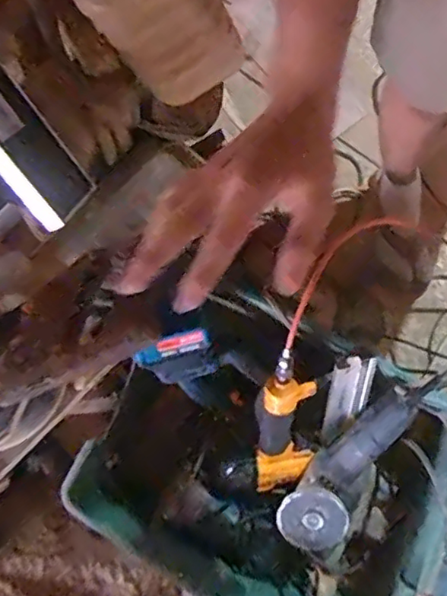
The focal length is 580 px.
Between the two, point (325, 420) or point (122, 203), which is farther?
point (325, 420)

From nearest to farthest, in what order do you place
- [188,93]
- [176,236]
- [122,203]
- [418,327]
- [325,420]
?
[176,236]
[188,93]
[122,203]
[325,420]
[418,327]

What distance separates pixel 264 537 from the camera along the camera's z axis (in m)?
0.975

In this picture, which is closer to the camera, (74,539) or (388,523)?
(388,523)

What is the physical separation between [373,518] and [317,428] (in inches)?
7.69

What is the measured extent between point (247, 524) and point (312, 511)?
130 millimetres

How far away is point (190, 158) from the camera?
0.764 metres

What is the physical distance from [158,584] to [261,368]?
1.567 feet

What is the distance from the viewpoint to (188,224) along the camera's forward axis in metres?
0.377

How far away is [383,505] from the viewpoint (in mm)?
997

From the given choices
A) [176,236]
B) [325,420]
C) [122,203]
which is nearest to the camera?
[176,236]

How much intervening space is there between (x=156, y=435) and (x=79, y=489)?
129 mm

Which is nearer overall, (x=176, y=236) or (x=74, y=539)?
(x=176, y=236)

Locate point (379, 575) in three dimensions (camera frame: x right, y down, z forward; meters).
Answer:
(0.254, 0.439, 0.966)

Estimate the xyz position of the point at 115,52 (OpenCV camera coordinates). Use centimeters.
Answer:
(-9.6, -22.0, 50.7)

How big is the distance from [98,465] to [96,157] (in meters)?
0.469

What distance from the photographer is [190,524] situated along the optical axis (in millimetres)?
947

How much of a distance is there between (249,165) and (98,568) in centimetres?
108.0

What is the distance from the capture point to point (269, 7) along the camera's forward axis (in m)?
1.289

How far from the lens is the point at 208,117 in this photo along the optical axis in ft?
2.433

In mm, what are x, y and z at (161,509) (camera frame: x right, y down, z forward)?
(-88, 312, 934)

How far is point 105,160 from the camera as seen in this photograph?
72.6 cm

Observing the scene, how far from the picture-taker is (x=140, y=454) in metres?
0.945
